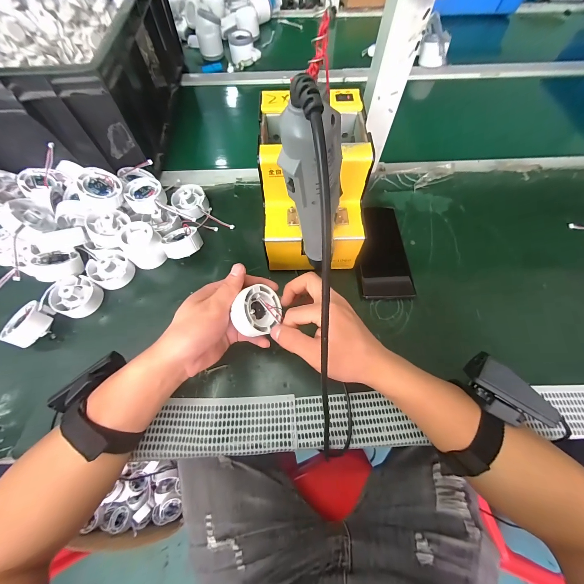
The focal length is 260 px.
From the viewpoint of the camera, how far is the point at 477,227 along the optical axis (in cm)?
41.7

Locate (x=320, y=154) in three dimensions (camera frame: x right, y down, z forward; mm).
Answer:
(14, -66, 124)

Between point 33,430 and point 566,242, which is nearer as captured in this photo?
point 33,430

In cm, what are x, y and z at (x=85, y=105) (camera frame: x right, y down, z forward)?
(-28.3, -25.7, 35.4)

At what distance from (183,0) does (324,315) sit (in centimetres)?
101.4

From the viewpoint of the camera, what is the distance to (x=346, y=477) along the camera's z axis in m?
0.52

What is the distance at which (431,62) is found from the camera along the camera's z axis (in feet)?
2.04

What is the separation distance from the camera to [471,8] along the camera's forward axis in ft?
2.51

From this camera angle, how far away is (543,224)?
422mm

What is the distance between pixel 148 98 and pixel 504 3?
1.03 meters

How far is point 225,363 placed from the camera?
1.034ft

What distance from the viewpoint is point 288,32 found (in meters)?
0.81

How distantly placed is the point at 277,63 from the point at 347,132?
2.500 ft

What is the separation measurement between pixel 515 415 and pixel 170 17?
0.94 meters

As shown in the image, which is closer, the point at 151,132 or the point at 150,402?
the point at 150,402

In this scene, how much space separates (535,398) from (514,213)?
0.33 m

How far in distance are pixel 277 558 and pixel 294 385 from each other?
0.864 ft

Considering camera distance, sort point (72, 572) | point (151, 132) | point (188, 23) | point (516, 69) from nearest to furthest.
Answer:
point (151, 132) → point (516, 69) → point (188, 23) → point (72, 572)

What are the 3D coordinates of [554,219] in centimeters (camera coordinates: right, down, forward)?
(43.1, -12.0, 42.3)

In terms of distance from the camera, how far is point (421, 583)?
346mm

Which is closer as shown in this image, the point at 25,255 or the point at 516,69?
the point at 25,255

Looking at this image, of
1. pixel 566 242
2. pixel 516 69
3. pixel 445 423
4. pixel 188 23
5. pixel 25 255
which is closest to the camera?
pixel 445 423

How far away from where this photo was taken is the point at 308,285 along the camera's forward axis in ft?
0.94
